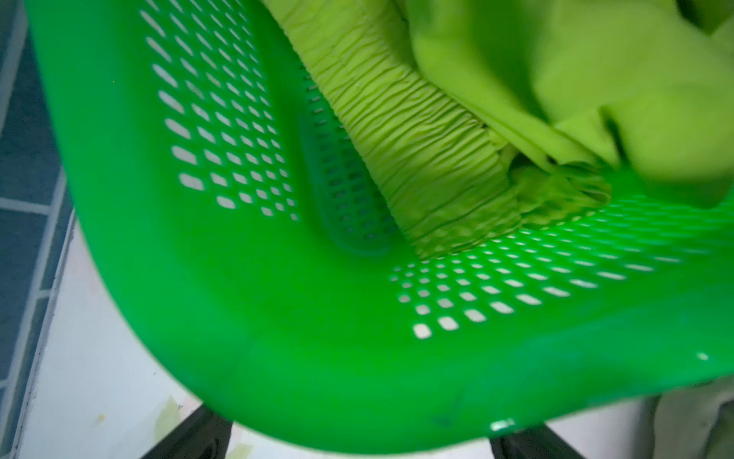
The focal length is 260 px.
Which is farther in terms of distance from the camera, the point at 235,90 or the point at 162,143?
the point at 235,90

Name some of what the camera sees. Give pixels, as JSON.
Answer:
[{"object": "lime green shorts", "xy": [556, 78]}]

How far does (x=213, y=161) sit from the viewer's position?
85 mm

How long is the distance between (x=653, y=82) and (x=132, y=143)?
138 mm

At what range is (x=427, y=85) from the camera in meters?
0.104

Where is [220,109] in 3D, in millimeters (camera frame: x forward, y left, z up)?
(96, 52, 48)

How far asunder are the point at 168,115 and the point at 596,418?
24.3cm

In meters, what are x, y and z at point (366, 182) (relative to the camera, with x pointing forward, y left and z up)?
(0.135, -0.004, 0.032)

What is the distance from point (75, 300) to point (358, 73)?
201mm

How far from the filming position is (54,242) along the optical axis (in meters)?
0.154

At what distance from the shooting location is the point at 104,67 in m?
0.064

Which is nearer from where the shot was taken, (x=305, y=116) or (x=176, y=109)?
(x=176, y=109)

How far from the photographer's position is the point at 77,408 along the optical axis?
15.3 centimetres

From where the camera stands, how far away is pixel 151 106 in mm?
71

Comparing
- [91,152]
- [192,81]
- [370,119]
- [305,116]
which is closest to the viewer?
[91,152]

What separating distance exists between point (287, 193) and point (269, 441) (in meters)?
0.134

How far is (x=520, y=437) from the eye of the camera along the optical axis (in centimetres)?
7.3

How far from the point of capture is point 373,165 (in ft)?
0.367
